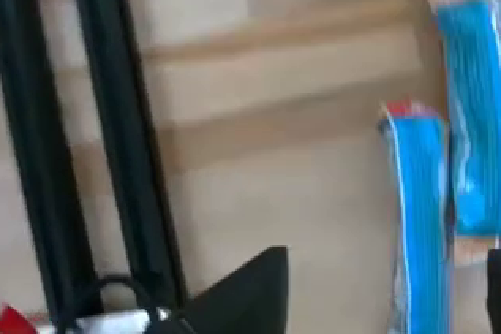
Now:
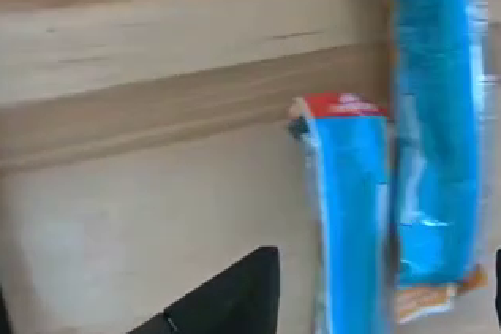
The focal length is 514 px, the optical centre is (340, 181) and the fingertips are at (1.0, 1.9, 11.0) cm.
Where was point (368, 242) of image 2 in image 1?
[432, 203]
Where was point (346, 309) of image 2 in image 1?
[418, 256]
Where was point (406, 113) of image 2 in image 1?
[458, 115]
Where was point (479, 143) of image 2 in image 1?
out of view
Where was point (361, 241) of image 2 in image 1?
[427, 202]
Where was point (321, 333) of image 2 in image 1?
[400, 274]
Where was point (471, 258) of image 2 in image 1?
out of view
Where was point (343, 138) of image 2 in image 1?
[413, 131]
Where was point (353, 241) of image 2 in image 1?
[421, 202]
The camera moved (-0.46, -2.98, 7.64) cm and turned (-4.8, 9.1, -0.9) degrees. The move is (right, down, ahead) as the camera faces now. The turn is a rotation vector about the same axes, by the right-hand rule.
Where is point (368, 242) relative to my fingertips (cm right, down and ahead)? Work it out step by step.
In image 1: (432, 203)
Lens distortion: small
Without the rotation = (432, 203) rotated by (4.8, -9.1, 0.9) degrees = (349, 161)
Disparity in y = 161 - 242 = -81 px
Pixels from centre = 161 - 181 = -20 px
Depth = (focal length * move down - pixels from centre * move ahead) / disparity = (514 * (-2.98) - (-20) * 7.64) / (-81) = (-1531.72 - (-152.8)) / (-81) = -1378.92 / (-81) = 17.0 cm
Right of the camera = (x - centre x) * depth / focal length = (368 - 340) * 17.0 / 514 = 0.9 cm
Down from the camera = (y - centre y) * depth / focal length = (242 - 181) * 17.0 / 514 = 2.0 cm
From the fingertips = (right, down, depth) - fingertips = (0.9, 2.0, 17.0) - (1.0, 1.9, 11.0) = (-0.1, 0.1, 6.0) cm
Would the fingertips close on that exact spot? no
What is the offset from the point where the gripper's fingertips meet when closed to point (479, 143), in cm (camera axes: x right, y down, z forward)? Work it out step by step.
In image 1: out of view, so can't triangulate
Depth by eye: about 16.4 cm
Right of the camera = (x - centre x) * depth / focal length = (479 - 340) * 16.4 / 514 = 4.4 cm
Down from the camera = (y - centre y) * depth / focal length = (143 - 181) * 16.4 / 514 = -1.2 cm
From the fingertips = (right, down, depth) - fingertips = (4.4, -1.2, 16.4) - (1.0, 1.9, 11.0) = (3.4, -3.1, 5.4) cm
Would the fingertips close on that exact spot? no
